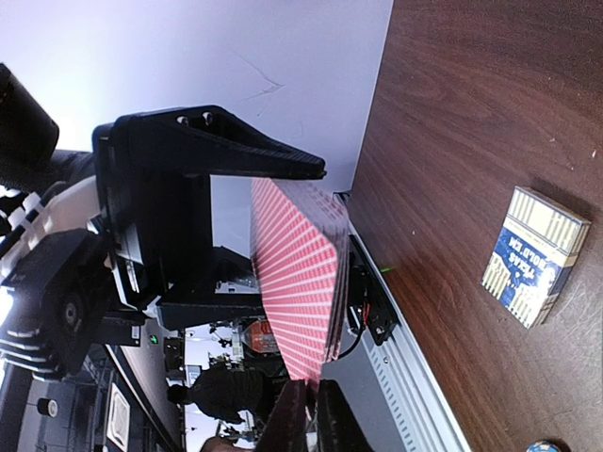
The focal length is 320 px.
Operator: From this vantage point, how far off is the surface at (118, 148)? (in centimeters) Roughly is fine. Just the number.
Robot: 12
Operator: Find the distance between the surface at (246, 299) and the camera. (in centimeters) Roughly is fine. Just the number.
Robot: 15
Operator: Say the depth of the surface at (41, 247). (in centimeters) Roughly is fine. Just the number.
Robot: 8
